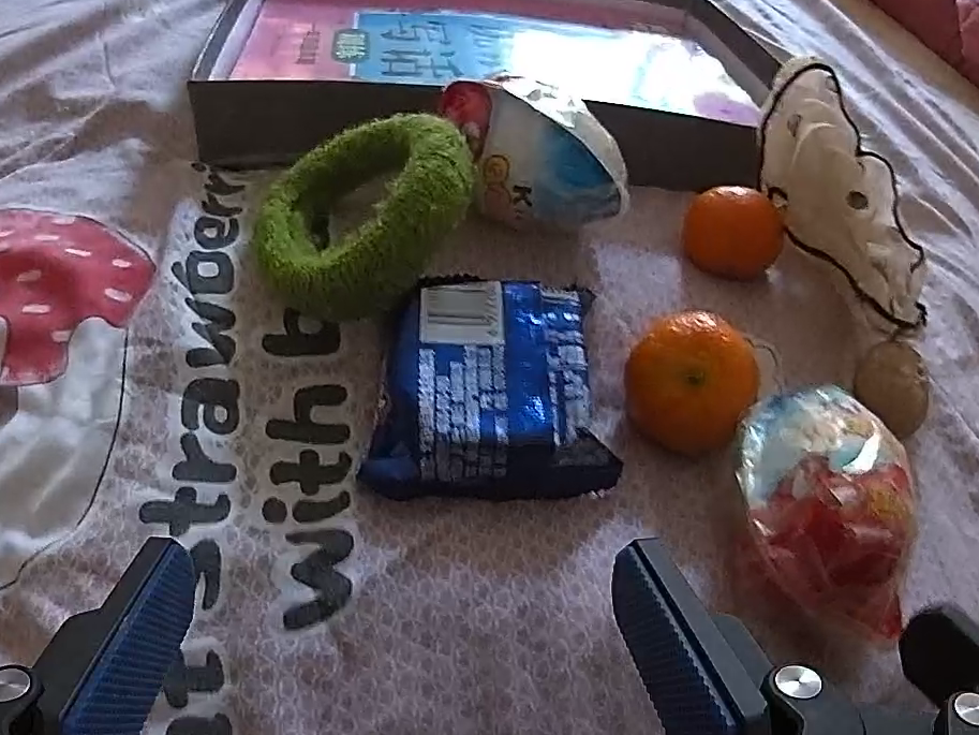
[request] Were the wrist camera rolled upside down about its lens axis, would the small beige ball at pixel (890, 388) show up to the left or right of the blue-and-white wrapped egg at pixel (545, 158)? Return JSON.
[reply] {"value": "left"}
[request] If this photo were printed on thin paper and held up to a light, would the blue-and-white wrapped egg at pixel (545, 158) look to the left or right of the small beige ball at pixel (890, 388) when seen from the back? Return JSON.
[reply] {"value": "right"}
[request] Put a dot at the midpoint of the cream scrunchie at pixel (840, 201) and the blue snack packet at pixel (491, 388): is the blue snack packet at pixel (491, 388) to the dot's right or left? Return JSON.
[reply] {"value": "left"}
